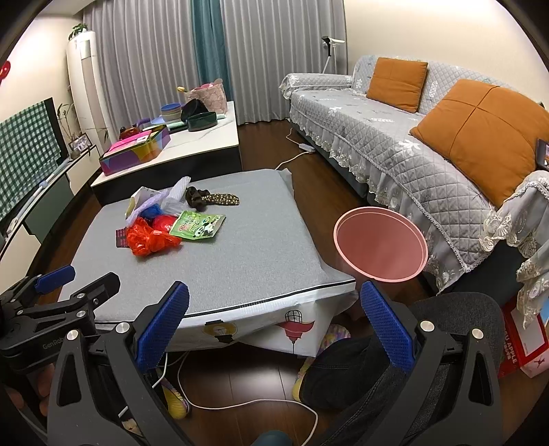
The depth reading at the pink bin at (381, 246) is 0.590 m.
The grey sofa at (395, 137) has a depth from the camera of 0.613 m.
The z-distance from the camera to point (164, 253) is 0.427 m.
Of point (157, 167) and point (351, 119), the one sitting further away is point (351, 119).
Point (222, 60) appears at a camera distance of 1.691 m.
